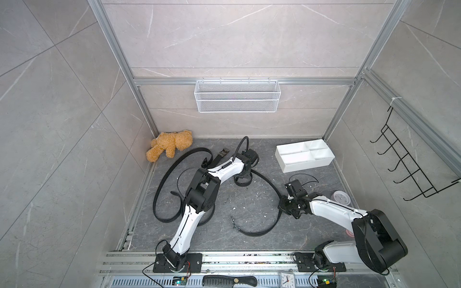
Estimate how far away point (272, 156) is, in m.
1.13
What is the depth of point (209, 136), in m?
1.27
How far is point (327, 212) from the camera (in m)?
0.57
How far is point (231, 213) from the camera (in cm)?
89.7
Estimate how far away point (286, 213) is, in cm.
82.2
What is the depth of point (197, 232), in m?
0.84
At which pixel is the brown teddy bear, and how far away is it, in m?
(180, 140), 1.081 m
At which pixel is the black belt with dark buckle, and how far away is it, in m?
(209, 163), 1.073 m
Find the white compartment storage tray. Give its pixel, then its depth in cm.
(294, 157), 108.0 cm
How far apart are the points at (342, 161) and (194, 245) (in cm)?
99.3
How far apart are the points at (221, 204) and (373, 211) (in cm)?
64.9
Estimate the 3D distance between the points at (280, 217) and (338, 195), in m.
0.35
